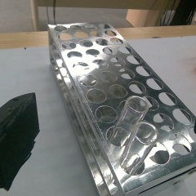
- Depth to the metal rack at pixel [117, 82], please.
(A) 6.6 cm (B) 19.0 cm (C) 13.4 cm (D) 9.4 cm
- (B) 19.0 cm
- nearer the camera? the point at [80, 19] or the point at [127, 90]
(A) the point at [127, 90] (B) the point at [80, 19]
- (A) the point at [127, 90]
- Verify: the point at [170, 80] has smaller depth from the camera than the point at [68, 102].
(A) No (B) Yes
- (A) No
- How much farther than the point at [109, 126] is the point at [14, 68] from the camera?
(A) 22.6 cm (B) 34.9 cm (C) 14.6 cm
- (C) 14.6 cm
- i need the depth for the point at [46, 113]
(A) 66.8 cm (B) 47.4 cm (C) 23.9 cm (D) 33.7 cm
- (C) 23.9 cm
